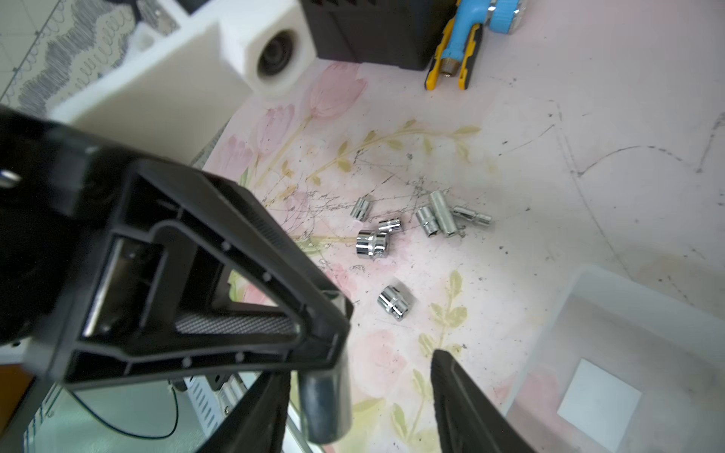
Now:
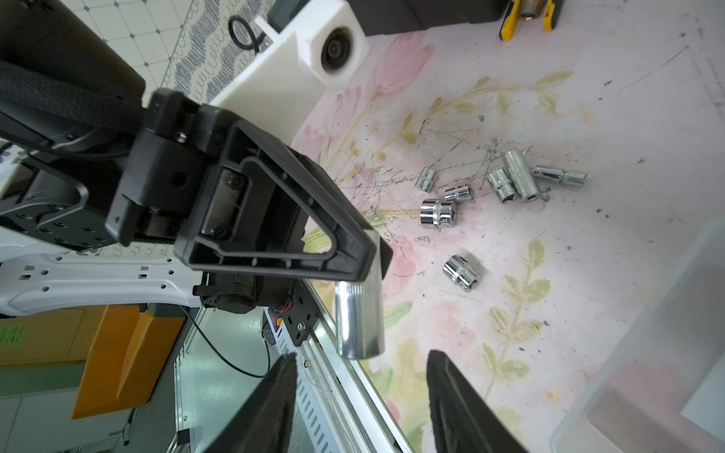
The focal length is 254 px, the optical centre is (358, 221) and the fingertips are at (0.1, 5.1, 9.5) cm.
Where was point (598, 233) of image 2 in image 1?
[501, 267]
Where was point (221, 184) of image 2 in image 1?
[116, 260]
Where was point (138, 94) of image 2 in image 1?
out of view
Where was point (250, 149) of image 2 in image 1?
[164, 204]
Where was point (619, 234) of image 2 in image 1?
[515, 268]
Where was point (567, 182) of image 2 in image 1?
[478, 222]
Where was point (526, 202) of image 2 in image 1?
[447, 237]
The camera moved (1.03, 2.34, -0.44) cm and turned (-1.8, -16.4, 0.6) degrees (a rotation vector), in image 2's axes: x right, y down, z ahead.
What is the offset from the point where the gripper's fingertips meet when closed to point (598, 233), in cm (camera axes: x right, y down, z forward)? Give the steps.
Same point in image 1: (501, 267)
Lens distortion: small, but non-square pixels can throw off triangulation
Estimated depth ≈ 20.2 cm
Right of the camera = (x - centre x) × depth / focal length = (598 - 358) × 20.2 / 254 = 19.1 cm
Down from the camera = (y - centre y) × depth / focal length = (233 - 221) × 20.2 / 254 = 1.0 cm
From the fingertips = (right, down, depth) - fingertips = (19.1, 1.0, 20.2) - (0.1, 5.1, 9.5) = (19.0, -4.1, 10.7) cm
Between the fingers? no
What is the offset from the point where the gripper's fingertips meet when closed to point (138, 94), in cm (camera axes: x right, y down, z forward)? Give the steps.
Same point in image 1: out of view, so can't triangulate
Estimated depth ≈ 14.5 cm
Right of the camera ≈ -12.6 cm
Down from the camera ≈ -6.8 cm
From the fingertips = (right, down, depth) - fingertips = (-12.6, -6.8, 14.5) - (0.1, 5.1, 9.5) = (-12.7, -11.9, 5.0) cm
Between the fingers? no
